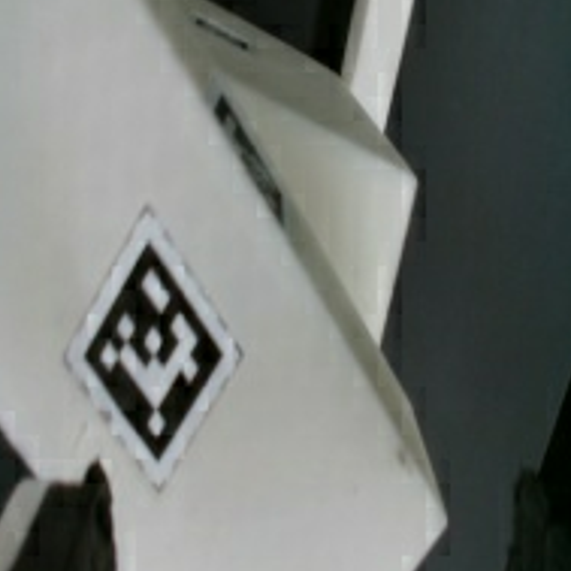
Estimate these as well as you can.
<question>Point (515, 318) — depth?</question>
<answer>About 29.7 centimeters.</answer>
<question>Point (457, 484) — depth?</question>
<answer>About 31.9 centimeters.</answer>
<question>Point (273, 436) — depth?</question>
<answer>About 10.0 centimeters.</answer>
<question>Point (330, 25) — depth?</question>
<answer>About 25.3 centimeters.</answer>
